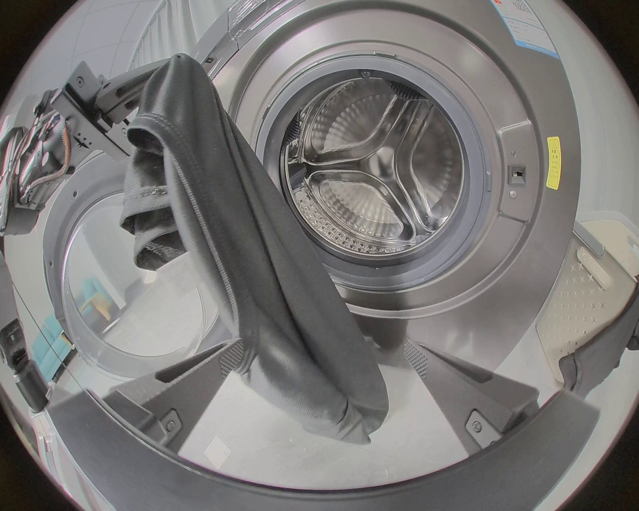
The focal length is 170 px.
> In this image, which is closer: pixel (450, 244) or the drum at (373, 173)?
Pixel (450, 244)
> distance camera pixel (346, 287)
About 312 mm
> Under 200 mm from the camera, pixel (335, 257)? Return a boolean.
False
> Tell me the distance between pixel (373, 339) and the drum at (373, 173).
About 426 mm
> Which is nearer in depth, pixel (455, 221) or pixel (373, 339)?
Pixel (455, 221)
> distance from camera to pixel (453, 163)?
About 338 mm
